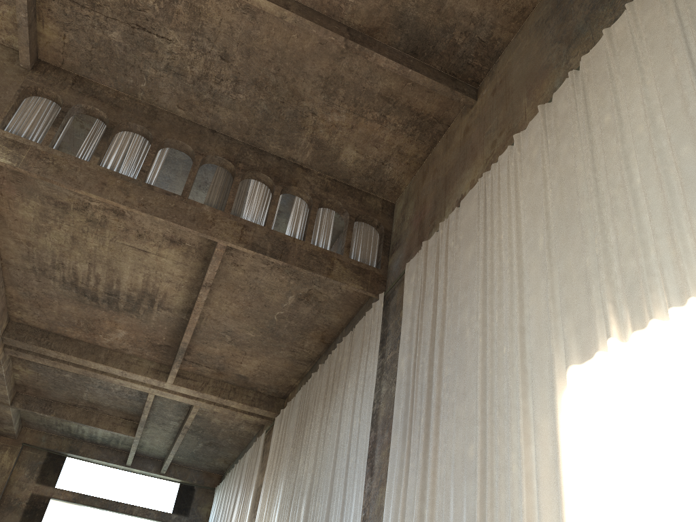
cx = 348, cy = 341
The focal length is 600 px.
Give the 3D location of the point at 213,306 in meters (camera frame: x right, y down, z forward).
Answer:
(-3.35, -0.87, 14.81)

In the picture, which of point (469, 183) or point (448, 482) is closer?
point (448, 482)

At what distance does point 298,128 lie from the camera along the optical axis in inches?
496

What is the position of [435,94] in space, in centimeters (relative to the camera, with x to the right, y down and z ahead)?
(169, -478, 1154)

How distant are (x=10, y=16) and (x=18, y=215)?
378 centimetres

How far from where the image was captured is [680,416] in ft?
15.2

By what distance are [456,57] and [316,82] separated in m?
2.71

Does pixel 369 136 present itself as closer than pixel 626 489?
No

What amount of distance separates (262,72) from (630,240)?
8.45 metres

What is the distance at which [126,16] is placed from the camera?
10.9 metres

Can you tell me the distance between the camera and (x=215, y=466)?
83.1 feet

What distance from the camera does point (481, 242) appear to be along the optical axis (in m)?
8.65

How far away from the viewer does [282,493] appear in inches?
583

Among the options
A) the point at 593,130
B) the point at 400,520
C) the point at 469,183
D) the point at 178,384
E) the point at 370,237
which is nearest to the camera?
the point at 593,130

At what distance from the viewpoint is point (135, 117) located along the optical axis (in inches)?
481

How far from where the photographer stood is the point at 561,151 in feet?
24.4

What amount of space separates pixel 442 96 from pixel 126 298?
8.89m

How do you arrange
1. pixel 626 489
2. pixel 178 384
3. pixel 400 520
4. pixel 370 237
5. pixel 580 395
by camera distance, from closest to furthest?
pixel 626 489 < pixel 580 395 < pixel 400 520 < pixel 370 237 < pixel 178 384

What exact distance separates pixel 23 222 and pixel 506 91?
10201mm

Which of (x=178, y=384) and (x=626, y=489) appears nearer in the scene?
(x=626, y=489)

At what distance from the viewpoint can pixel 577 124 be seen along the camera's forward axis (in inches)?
286

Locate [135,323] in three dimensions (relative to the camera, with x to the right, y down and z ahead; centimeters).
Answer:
(-568, -48, 1598)

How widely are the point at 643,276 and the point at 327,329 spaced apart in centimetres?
1022
